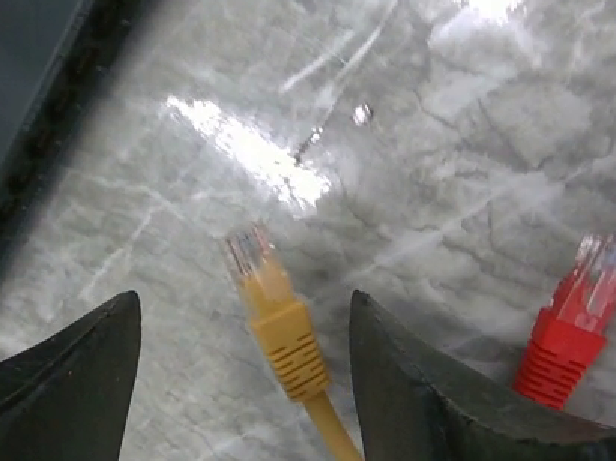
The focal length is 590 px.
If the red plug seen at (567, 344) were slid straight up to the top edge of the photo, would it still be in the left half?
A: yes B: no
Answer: B: no
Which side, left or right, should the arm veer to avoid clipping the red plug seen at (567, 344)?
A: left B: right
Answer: A: left
